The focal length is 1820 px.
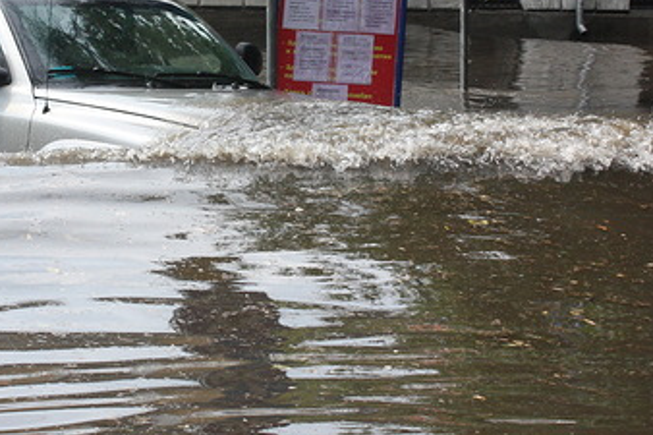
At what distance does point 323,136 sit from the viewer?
7909mm

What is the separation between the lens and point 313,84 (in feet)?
35.4

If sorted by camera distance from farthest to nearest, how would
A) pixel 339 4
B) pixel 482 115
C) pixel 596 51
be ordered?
pixel 596 51 → pixel 339 4 → pixel 482 115

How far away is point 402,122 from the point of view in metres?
8.37

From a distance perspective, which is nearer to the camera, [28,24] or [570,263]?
[570,263]

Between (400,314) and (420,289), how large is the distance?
12.7 inches

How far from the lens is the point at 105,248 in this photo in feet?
20.9

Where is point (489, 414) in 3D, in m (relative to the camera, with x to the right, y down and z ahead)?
(0.41, 0.49, 4.66)

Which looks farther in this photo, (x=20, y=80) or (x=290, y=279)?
(x=20, y=80)

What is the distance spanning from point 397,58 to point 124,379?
6201mm

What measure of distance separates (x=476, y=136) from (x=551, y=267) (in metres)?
1.92

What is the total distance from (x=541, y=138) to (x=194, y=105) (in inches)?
63.0

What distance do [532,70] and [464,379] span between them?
1742 centimetres

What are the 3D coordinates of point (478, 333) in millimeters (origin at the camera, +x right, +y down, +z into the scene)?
(448, 342, 5483)

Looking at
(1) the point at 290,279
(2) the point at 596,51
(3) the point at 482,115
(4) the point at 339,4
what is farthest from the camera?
(2) the point at 596,51

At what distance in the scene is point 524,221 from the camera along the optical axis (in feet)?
22.8

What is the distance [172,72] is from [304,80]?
226 cm

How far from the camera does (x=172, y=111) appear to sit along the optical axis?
7776 mm

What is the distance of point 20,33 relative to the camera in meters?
8.34

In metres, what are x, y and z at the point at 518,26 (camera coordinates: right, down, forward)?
(2.87, -2.87, 27.39)

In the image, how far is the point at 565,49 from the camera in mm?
25178

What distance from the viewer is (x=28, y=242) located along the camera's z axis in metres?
6.44

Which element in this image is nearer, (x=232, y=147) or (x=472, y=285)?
(x=472, y=285)
